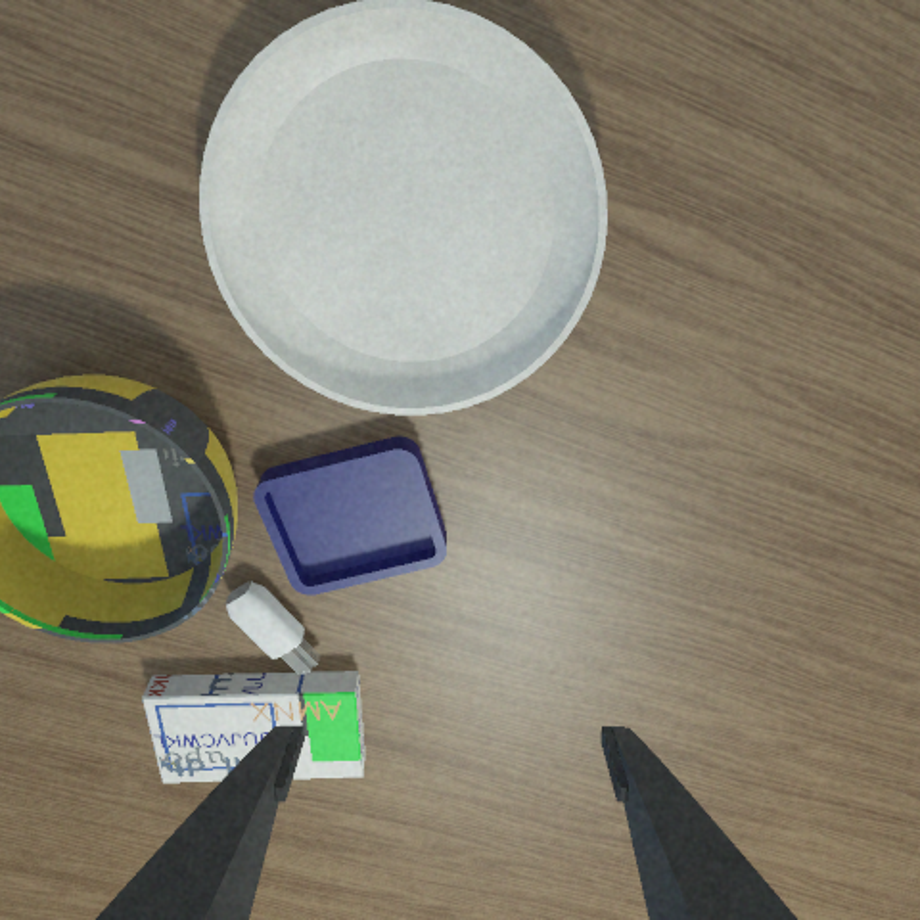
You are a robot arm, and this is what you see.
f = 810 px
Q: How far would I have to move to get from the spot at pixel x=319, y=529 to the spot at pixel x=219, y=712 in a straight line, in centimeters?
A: 10.4 cm.
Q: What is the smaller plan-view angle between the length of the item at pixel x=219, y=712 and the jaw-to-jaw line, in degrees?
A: 1 degree.
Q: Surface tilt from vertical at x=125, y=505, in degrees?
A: 90 degrees.
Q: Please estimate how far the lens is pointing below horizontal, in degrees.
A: 63 degrees.
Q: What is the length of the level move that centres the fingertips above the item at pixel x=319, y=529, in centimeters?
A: 6.1 cm.
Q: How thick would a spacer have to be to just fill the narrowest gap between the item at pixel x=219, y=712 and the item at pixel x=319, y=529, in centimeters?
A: 5.3 cm.
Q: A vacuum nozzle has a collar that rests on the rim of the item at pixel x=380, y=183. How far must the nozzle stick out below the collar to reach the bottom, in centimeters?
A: 1.3 cm.
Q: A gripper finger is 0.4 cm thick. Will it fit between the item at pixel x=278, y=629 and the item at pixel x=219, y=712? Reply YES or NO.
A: YES.
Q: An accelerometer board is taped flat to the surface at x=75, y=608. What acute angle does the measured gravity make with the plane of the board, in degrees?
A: 6 degrees.
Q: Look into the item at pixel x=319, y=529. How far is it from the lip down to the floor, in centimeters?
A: 0.8 cm.
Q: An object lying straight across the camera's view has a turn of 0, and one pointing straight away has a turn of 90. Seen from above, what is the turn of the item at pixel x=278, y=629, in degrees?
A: 56 degrees.
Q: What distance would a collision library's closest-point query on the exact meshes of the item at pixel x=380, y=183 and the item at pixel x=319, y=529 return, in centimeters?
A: 1.7 cm.
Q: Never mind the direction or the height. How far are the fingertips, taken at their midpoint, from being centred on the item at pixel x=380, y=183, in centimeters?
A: 7.8 cm.
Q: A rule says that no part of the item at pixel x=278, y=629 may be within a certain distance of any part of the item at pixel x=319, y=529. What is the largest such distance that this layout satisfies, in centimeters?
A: 1.5 cm.
